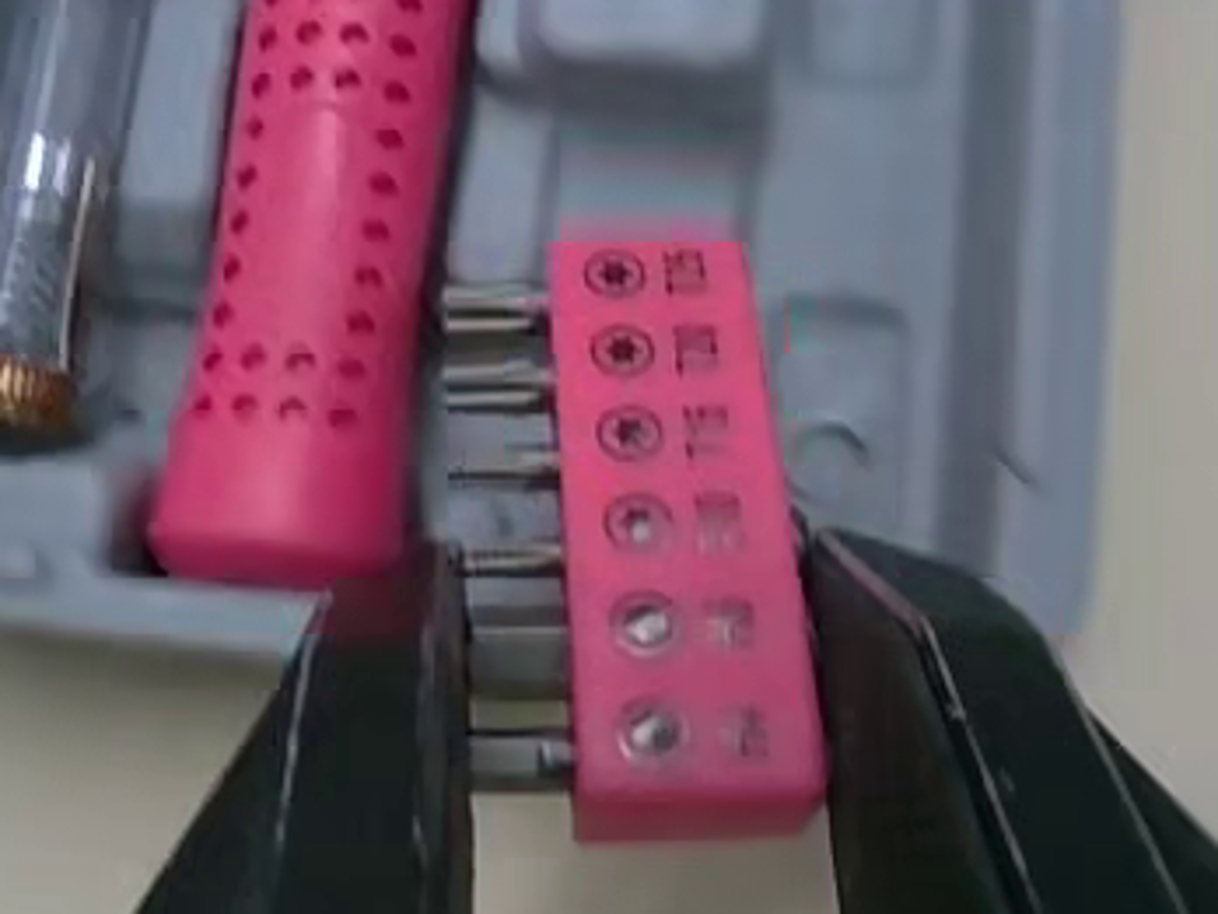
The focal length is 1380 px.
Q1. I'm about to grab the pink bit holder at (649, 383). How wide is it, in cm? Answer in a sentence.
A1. In reality, the pink bit holder at (649, 383) is 1.7 cm wide.

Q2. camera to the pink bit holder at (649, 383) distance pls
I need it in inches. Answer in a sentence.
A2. From the lens, the pink bit holder at (649, 383) is about 4.2 in away.

